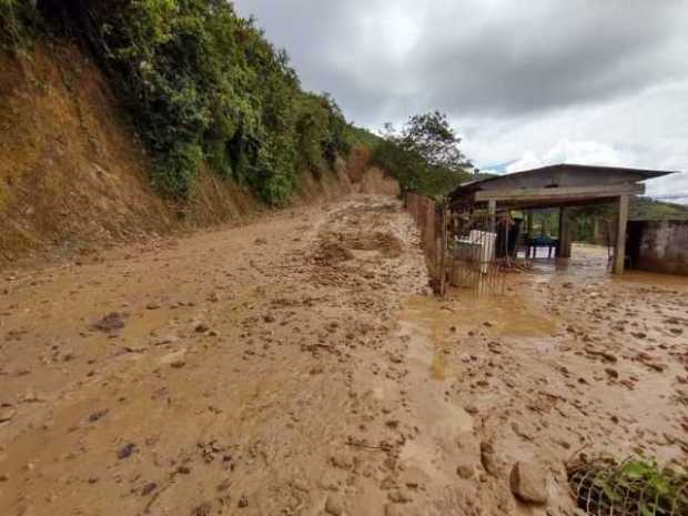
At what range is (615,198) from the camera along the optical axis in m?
9.37

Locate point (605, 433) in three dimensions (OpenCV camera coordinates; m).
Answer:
(1.98, 1.33, 2.36)

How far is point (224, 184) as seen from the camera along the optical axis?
11.1m

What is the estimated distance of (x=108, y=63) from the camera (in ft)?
23.9

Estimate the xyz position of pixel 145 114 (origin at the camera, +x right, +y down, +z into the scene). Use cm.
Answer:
(-483, -349, 761)

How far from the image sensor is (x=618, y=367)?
135 inches

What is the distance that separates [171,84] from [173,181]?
2368 mm

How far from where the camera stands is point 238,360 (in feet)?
9.40

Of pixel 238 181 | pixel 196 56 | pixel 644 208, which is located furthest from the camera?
pixel 644 208

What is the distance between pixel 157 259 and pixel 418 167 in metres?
16.7

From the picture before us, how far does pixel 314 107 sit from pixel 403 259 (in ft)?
50.7

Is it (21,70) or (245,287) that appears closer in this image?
(245,287)

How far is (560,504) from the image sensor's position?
1.70m

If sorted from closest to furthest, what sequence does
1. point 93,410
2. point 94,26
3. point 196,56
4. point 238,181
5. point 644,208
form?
1. point 93,410
2. point 94,26
3. point 196,56
4. point 238,181
5. point 644,208

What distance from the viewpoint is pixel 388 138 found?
20.5 meters

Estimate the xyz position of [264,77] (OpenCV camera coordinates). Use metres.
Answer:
(-3.64, -8.30, 14.31)

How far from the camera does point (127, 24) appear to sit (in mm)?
6805

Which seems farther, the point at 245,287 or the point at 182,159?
the point at 182,159

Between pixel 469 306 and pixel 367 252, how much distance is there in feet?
10.7

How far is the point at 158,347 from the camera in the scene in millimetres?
2955

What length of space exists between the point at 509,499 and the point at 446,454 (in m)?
0.40

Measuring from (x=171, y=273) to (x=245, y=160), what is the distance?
8598mm
